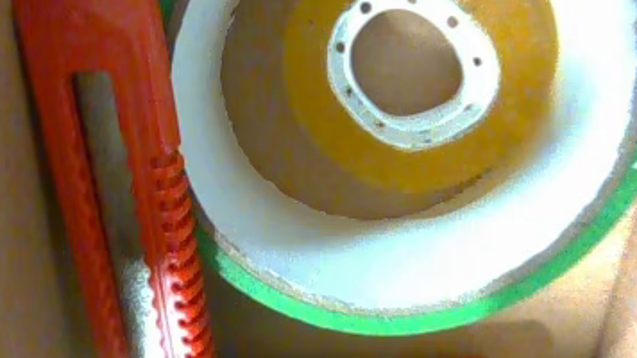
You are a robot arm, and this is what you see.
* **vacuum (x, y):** Not in this picture.
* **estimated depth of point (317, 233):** 13.8 cm.
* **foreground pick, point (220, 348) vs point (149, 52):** Point (149, 52).
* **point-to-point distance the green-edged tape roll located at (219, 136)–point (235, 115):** 0.9 cm.
